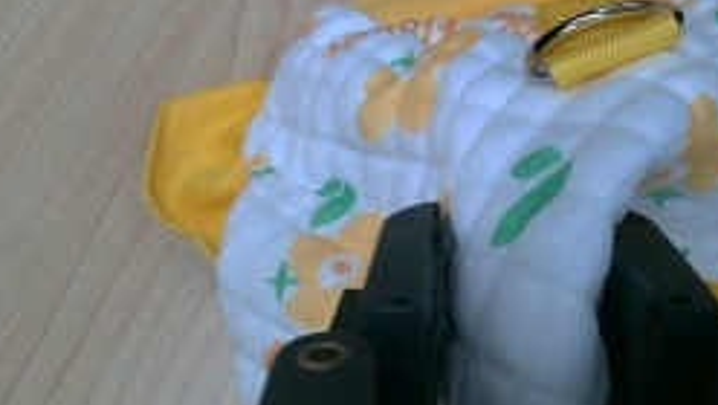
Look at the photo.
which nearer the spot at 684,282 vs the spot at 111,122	spot at 684,282
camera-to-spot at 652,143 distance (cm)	8.6
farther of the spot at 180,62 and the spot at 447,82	spot at 180,62
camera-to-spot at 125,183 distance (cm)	19.9
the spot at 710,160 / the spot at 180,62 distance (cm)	15.8
